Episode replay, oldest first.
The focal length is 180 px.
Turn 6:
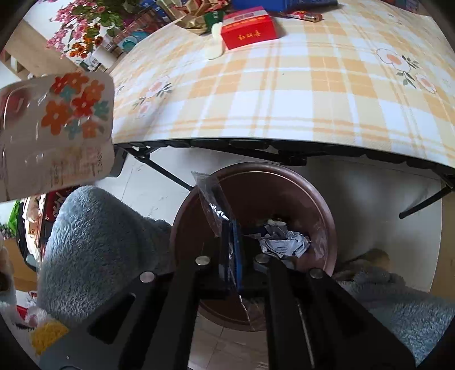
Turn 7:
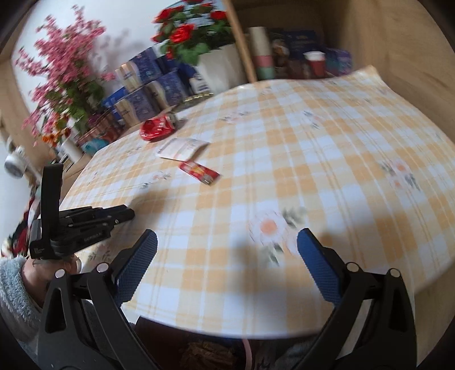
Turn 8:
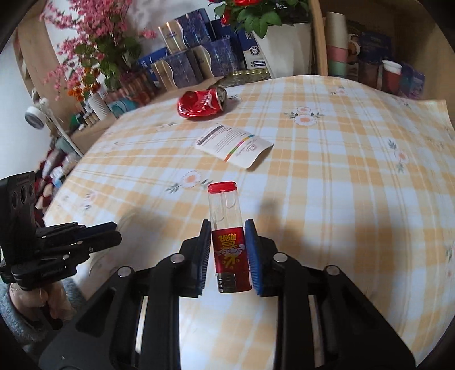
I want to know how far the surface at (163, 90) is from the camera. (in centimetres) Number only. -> 73.4
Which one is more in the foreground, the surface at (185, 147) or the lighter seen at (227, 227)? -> lighter seen at (227, 227)
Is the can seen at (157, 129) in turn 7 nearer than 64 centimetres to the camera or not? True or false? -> True
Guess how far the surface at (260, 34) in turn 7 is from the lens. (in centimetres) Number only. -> 39.8
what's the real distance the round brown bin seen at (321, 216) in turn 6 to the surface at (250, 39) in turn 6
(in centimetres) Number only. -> 23.4
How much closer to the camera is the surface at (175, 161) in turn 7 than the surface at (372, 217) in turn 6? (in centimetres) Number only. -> 9.5
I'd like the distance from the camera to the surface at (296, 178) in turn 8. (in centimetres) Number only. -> 19.6
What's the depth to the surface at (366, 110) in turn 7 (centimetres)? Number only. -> 26.5
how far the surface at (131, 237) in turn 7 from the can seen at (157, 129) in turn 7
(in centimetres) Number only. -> 29.9
